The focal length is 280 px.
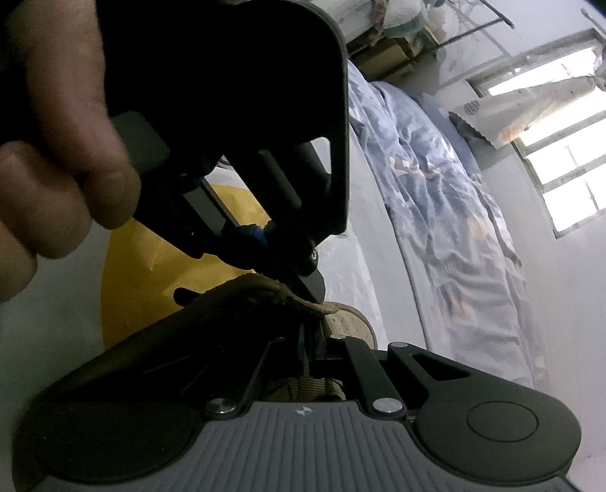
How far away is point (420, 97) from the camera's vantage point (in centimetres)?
113.3

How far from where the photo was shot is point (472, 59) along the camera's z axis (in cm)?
107.2

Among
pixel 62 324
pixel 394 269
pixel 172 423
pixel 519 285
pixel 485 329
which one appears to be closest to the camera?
pixel 172 423

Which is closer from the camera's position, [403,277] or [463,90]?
[403,277]

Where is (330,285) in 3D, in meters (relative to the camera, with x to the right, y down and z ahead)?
(0.026, 0.027, 0.260)

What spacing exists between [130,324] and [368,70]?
1.528m

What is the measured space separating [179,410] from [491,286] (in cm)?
82.4

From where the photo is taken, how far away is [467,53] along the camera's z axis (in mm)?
1084

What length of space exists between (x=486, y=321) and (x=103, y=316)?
79.4cm

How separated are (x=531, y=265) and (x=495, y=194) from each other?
0.363 meters

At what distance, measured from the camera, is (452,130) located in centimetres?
109.5

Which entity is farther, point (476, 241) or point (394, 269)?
point (476, 241)

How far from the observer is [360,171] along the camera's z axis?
0.504 metres

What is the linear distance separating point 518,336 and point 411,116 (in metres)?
0.865

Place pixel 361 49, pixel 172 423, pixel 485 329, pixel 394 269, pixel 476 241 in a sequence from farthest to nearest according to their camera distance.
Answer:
pixel 361 49 → pixel 476 241 → pixel 485 329 → pixel 394 269 → pixel 172 423

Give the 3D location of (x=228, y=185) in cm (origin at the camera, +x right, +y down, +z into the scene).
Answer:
(-5.1, -4.9, 18.6)

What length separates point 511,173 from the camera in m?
1.008

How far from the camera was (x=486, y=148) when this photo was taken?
106.5cm

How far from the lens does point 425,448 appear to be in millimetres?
41

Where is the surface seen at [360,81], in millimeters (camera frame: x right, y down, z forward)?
(199, -604, 825)

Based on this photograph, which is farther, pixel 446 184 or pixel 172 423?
pixel 446 184

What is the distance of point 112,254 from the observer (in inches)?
5.05

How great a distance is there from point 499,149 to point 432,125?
1.341ft
